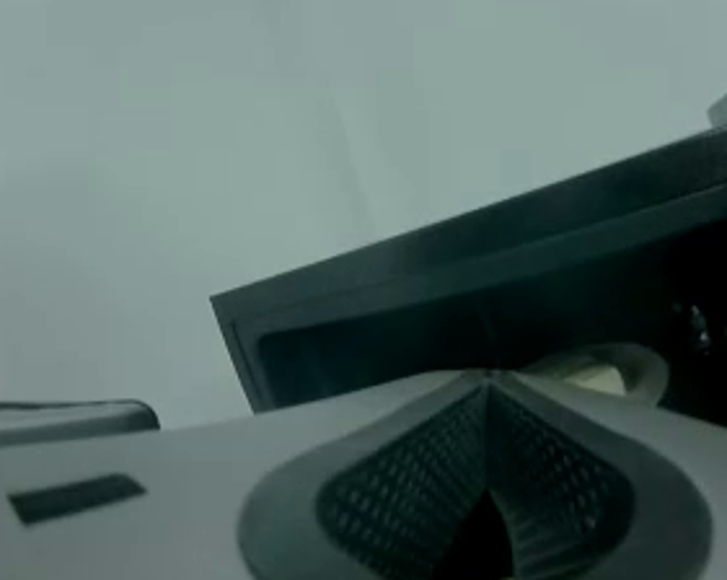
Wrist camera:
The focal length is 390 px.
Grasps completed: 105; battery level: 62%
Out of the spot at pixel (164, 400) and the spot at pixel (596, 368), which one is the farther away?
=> the spot at pixel (164, 400)
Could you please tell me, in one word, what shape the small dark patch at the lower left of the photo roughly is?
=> Rectangular
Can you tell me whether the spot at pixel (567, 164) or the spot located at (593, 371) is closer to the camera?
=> the spot located at (593, 371)
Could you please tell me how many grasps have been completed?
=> 105 grasps
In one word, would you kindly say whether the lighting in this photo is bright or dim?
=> Dim
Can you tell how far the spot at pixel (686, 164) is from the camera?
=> 9.2 centimetres
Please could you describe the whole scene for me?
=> A pale gripper with dark, textured finger pads fills the bottom of the view. Behind it is a dark, tilted, box-like object with a straight rim, and a rounded item with a pale centre is partly hidden by the gripper. The background is a plain, pale grey-green surface, and the whole picture has a greenish tint.
